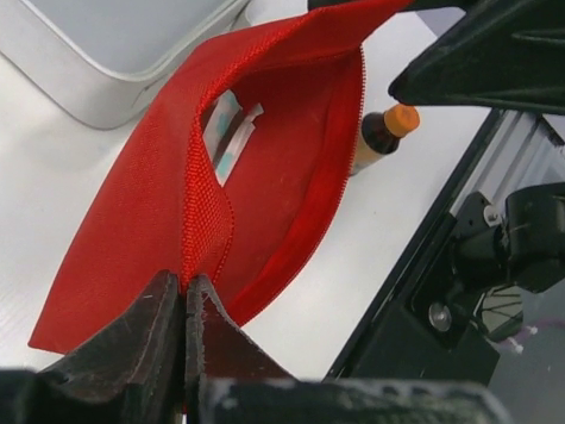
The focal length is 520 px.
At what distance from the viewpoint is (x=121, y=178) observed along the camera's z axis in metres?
0.16

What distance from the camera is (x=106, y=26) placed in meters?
0.46

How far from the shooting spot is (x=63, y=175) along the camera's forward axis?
40.1 cm

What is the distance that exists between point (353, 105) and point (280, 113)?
0.092 ft

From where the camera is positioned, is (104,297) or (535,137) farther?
(535,137)

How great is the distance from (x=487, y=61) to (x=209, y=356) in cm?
13.9

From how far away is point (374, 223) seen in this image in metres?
0.56

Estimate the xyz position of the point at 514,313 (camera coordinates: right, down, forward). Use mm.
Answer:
(253, 113, 612)

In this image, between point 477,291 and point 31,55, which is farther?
point 477,291

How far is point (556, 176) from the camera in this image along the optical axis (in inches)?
30.13

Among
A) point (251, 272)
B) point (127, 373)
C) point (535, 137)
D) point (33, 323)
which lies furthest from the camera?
point (535, 137)

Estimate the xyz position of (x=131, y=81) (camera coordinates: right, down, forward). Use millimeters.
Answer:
(-111, -96, 369)

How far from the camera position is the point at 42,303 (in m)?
0.36

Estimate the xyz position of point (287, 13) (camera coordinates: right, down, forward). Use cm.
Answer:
(0.3, -22.6, 60.0)

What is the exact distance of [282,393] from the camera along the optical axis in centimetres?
3.3

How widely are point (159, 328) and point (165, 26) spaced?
459 millimetres

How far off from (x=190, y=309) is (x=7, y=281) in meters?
0.31

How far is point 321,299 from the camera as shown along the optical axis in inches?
19.60

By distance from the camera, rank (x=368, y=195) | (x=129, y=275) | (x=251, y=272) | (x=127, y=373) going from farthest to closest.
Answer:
(x=368, y=195) → (x=251, y=272) → (x=129, y=275) → (x=127, y=373)

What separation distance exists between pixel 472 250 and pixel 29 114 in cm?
45.0

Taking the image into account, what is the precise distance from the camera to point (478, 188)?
668 mm

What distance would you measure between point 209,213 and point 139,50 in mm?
378
